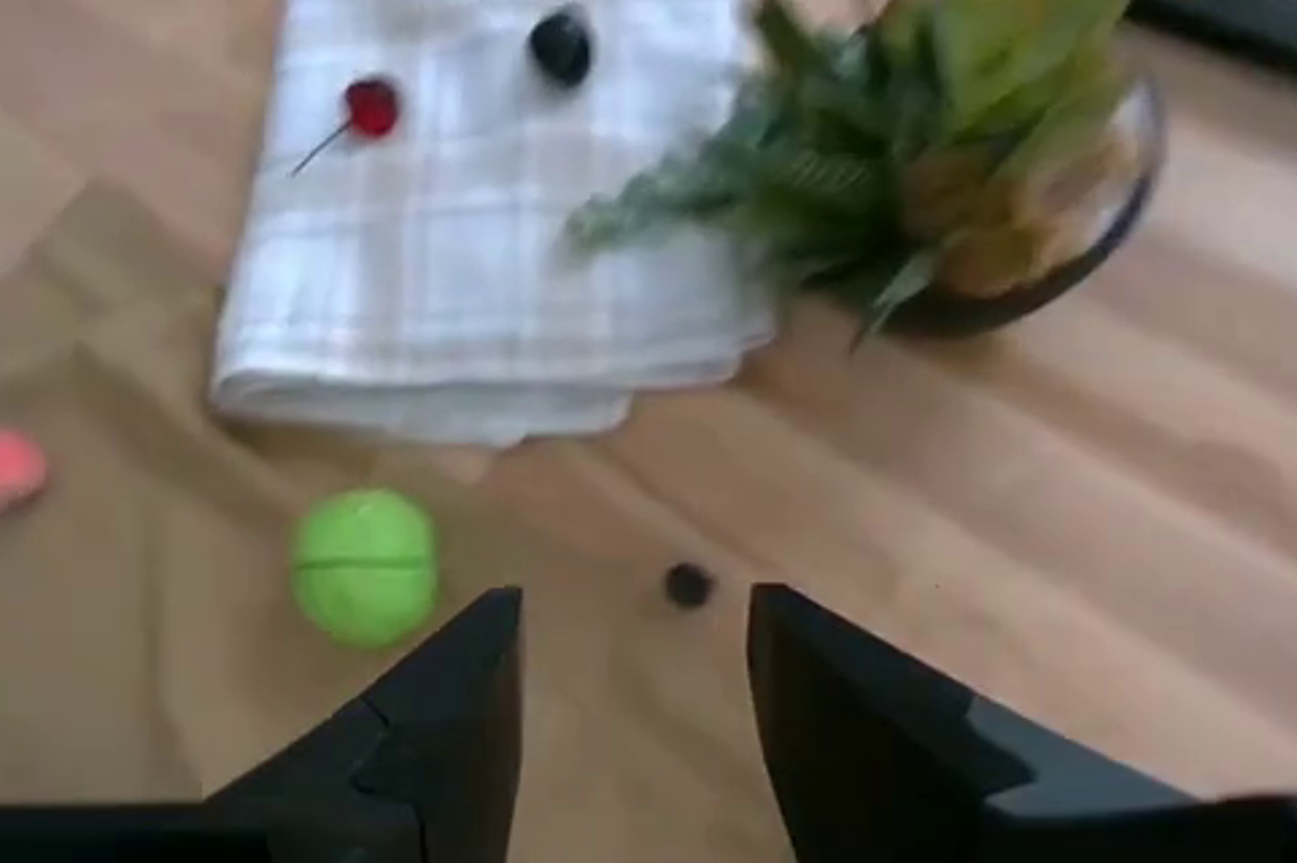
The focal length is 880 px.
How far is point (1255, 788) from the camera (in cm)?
24.4
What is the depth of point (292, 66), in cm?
36.7
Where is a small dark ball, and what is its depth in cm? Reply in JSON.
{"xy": [688, 578], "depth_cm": 29.1}
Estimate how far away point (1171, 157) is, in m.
0.291
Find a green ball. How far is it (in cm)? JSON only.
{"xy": [365, 567], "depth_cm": 28.4}
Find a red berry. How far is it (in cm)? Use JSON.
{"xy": [370, 95], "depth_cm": 34.1}
